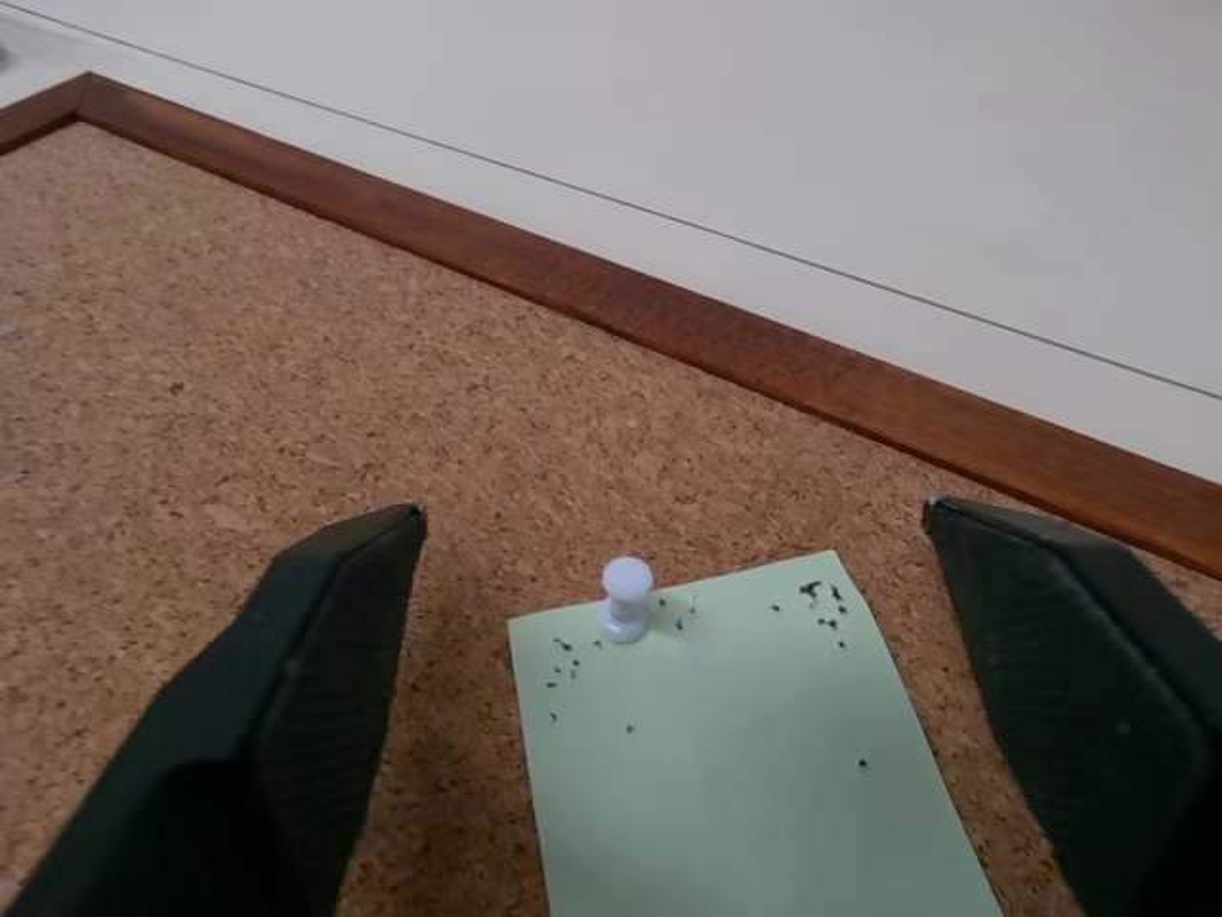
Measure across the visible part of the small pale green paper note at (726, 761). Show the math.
Actual size ≈ 5.3 cm
Endpoints: (533, 790), (924, 732)
Size in pixels = √((924 - 533)² + (790 - 732)²) = 395 px
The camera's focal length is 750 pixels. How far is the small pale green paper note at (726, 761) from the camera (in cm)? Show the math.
Distance from the camera = focal length × actual size / size in pixels = 750 × 5.3 / 395 = 10.1 cm
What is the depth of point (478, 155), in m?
0.215
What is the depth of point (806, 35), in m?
0.273
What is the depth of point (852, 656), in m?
0.108
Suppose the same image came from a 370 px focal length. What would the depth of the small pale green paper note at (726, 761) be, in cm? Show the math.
Distance from the camera = focal length × actual size / size in pixels = 370 × 5.3 / 395 = 5.0 cm
